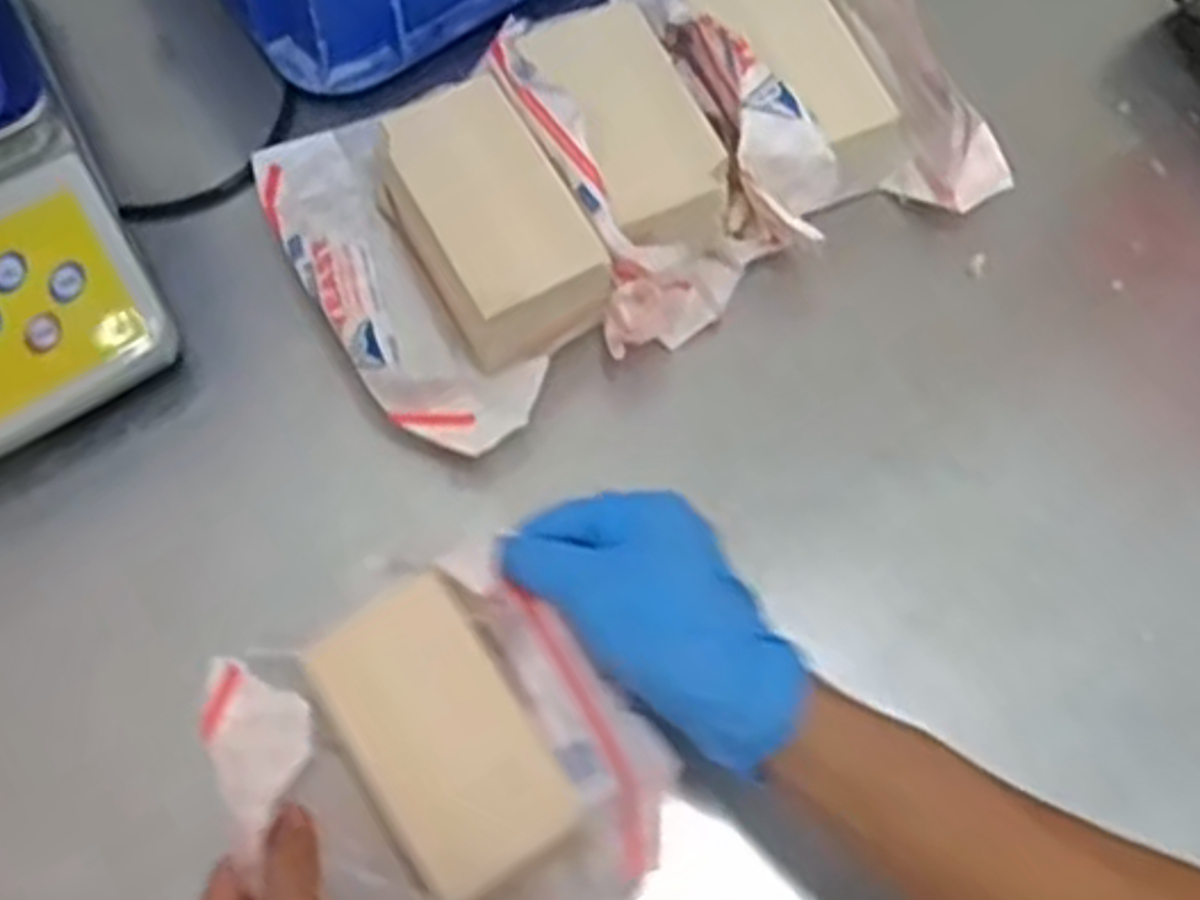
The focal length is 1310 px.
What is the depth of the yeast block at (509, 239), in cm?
61.7
